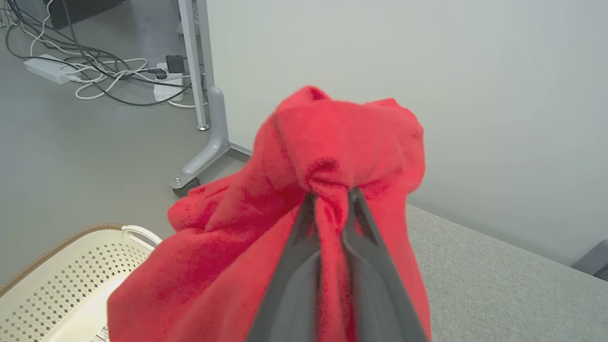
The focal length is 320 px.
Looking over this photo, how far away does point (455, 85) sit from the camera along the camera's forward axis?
539 millimetres

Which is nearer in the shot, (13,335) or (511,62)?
(511,62)

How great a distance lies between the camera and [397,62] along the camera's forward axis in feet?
1.866

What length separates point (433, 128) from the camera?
0.607 meters

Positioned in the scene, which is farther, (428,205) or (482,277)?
(428,205)

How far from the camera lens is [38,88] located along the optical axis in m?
1.224

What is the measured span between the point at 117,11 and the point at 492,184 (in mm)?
1984

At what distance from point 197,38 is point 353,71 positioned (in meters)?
0.511

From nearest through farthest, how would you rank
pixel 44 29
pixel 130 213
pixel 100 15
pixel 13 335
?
pixel 13 335 → pixel 130 213 → pixel 44 29 → pixel 100 15

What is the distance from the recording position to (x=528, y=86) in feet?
1.574

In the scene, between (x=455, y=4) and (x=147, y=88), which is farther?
(x=147, y=88)

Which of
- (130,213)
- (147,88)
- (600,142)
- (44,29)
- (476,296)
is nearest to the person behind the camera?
(476,296)

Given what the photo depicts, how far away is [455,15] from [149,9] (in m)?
1.810

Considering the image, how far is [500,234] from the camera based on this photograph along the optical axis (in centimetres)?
66.8

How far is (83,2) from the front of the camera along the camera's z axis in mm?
1589

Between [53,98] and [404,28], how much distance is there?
124.1cm

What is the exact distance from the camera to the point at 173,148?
103.6 cm

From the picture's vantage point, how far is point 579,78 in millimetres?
437

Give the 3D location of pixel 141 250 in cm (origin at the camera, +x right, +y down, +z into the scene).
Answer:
(-31.4, 15.5, 64.6)

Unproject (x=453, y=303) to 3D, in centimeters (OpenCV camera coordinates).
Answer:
(16.1, 14.5, 32.4)

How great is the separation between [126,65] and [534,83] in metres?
1.427

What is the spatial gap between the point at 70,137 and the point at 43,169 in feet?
0.468

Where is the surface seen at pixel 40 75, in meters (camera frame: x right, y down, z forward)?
(-0.996, -0.361, 1.283)
